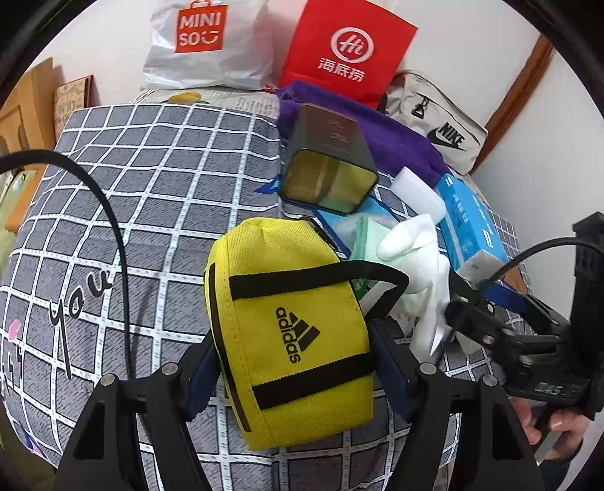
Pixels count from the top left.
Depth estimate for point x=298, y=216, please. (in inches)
8.3 in

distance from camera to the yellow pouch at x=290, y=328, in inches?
3.9 in

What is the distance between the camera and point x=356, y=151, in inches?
7.5 in

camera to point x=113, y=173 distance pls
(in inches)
6.7 in

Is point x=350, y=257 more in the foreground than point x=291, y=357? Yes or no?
no

